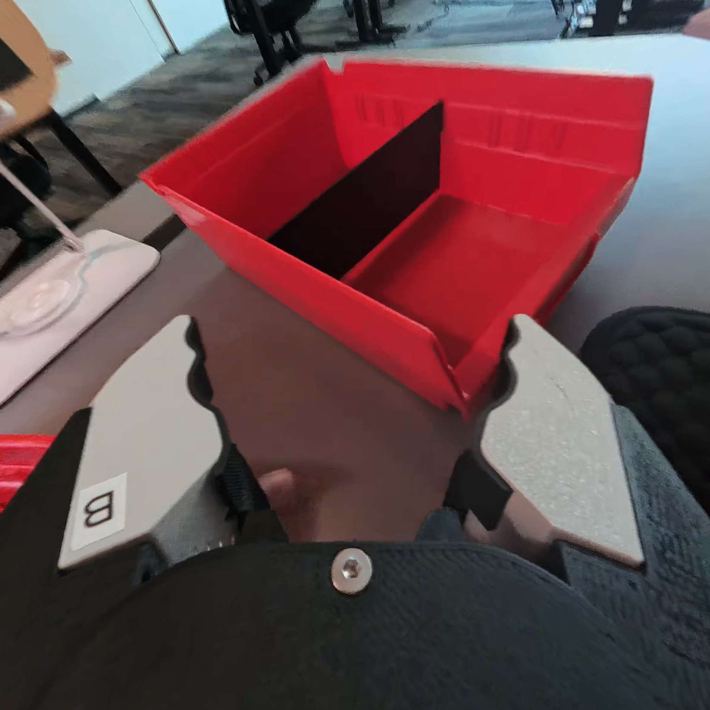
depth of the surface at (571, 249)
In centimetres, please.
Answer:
19.3 cm.
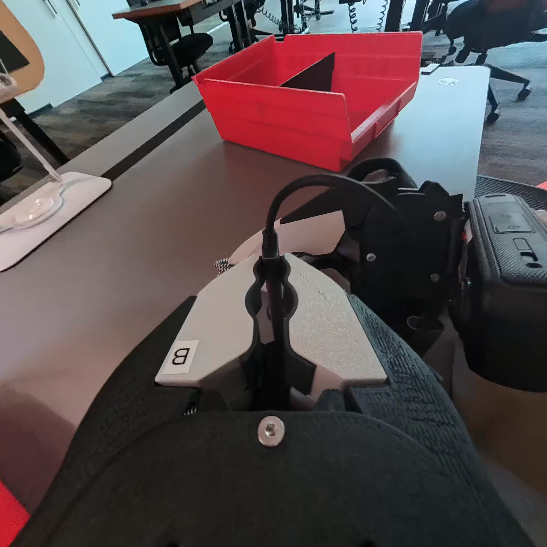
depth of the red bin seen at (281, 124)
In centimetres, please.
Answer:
33.3 cm.
